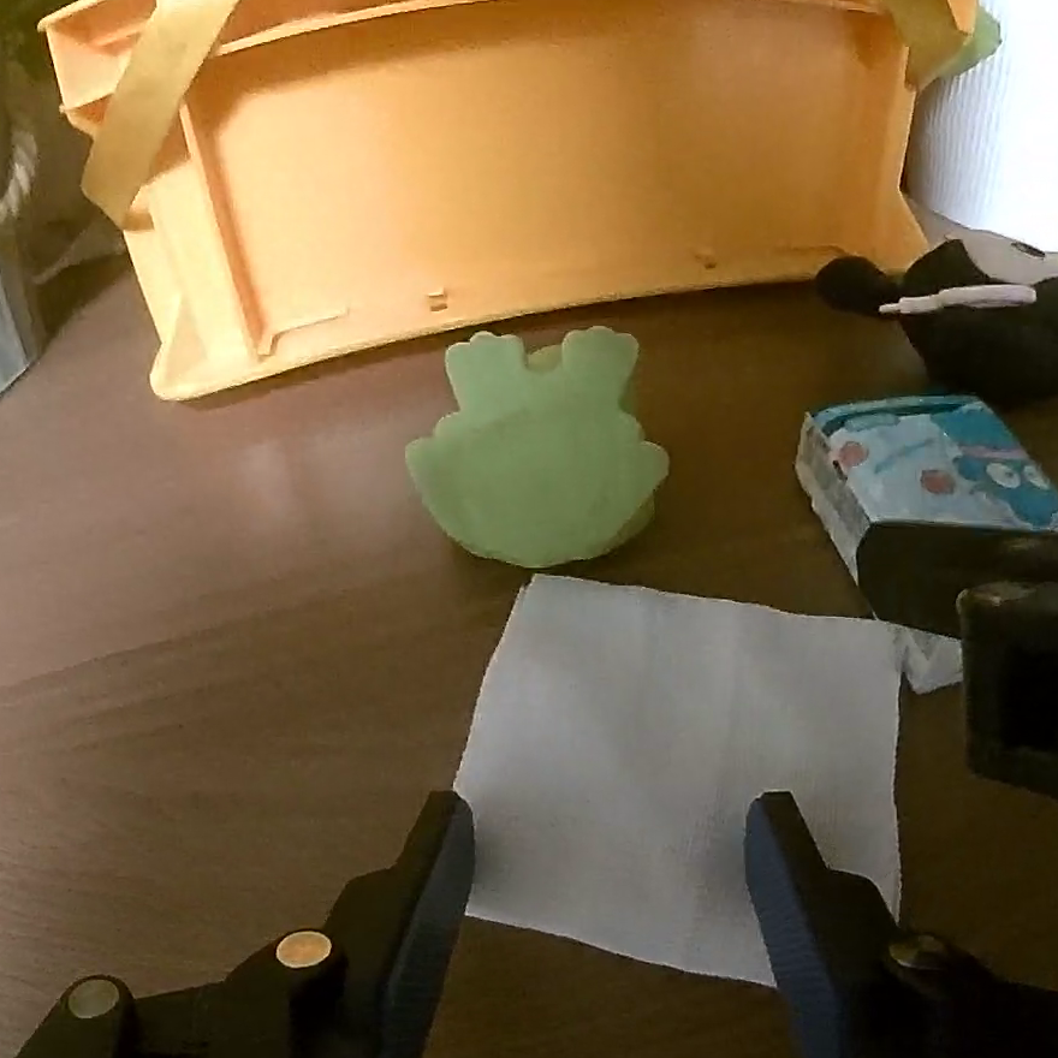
Say the depth of the orange basket at 522,156. Give it in inches.
=> 7.4 in
Along the viewing direction, how far away is the wooden table at 17,721 in inches?
=> 5.6 in
For my lab report, what is the width of the green sponge frog at 540,463 in inches?
=> 2.1 in
What's the depth of the green sponge frog at 540,463 in this frame in inches?
=> 5.9 in
